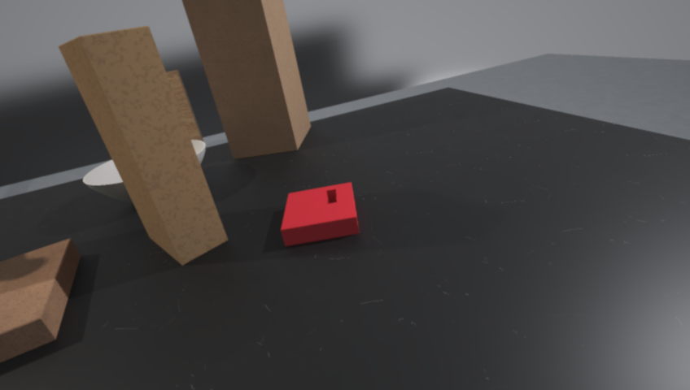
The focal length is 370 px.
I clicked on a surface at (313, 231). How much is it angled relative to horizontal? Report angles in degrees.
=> about 90°
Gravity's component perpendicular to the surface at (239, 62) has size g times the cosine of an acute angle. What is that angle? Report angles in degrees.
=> about 90°
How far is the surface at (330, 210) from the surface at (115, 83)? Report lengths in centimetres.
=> about 19 cm
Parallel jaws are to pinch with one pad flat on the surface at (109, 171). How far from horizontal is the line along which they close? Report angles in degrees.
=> about 31°
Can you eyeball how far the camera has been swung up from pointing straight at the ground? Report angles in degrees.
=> about 64°
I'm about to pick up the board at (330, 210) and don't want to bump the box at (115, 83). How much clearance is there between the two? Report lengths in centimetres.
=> about 6 cm
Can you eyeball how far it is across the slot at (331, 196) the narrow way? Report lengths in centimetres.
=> about 1 cm
